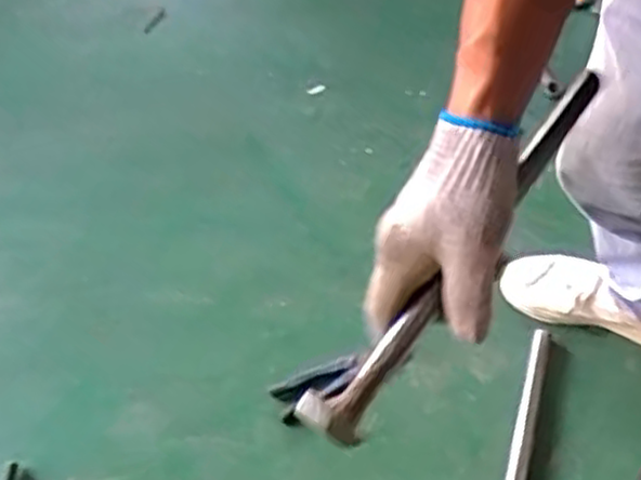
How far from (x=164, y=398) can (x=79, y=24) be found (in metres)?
0.803

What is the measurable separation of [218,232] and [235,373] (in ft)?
0.821

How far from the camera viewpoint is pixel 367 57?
1507mm

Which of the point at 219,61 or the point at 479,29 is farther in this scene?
the point at 219,61

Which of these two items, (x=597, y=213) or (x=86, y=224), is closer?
(x=597, y=213)

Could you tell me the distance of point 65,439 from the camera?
1.205 metres

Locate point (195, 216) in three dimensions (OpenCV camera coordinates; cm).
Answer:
(-21.6, -4.0, 136.7)

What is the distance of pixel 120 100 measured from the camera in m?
1.511

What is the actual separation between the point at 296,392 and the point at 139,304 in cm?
31.1

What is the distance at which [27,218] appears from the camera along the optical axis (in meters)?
1.443

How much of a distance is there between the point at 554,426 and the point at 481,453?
4.39 inches

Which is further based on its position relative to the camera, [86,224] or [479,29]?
[86,224]

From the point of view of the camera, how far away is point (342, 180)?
1.388 metres

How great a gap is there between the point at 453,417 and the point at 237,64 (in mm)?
779

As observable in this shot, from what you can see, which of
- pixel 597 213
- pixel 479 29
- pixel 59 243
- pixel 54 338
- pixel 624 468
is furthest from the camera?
pixel 59 243

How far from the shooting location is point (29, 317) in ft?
4.384

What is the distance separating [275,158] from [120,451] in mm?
563

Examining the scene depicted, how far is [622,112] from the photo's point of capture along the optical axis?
0.735 meters

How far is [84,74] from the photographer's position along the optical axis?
1556mm

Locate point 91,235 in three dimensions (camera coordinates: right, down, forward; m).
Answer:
(-0.407, -0.009, 1.413)

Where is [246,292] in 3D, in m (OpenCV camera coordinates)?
(-0.123, 0.087, 1.310)

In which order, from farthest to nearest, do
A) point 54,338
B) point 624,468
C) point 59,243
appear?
point 59,243 → point 54,338 → point 624,468

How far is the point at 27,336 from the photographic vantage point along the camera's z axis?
4.292 feet
